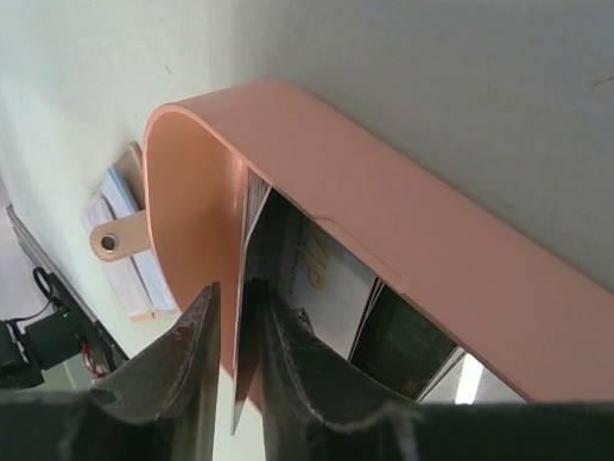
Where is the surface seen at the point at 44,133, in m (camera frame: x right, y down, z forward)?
(-0.236, -0.088, 0.437)

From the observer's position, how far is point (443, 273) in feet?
0.341

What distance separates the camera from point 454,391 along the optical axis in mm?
137

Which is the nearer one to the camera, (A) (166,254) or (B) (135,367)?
(B) (135,367)

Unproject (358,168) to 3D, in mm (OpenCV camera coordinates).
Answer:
(12, -15, 129)

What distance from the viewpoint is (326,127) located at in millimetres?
143

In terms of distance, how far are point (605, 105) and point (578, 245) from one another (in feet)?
0.103

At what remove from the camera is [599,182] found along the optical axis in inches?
4.45

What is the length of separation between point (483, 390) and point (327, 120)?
81 mm

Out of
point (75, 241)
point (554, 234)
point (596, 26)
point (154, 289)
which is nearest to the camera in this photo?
point (596, 26)

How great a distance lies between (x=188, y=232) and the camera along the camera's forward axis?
20.2 centimetres

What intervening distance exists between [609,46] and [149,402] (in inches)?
4.04

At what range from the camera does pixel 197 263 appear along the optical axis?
20.7 cm

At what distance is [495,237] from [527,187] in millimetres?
15

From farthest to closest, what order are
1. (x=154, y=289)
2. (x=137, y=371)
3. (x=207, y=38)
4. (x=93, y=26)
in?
(x=154, y=289)
(x=93, y=26)
(x=207, y=38)
(x=137, y=371)

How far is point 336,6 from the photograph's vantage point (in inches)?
5.70

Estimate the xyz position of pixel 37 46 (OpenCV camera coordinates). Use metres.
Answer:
(-0.200, -0.136, 0.358)

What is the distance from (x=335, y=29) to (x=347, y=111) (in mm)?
23

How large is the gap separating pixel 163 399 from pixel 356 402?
0.027 meters

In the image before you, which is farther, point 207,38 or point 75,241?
point 75,241

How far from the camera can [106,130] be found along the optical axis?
1.032ft

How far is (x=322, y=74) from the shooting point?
6.25 inches

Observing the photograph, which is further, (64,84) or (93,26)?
(64,84)
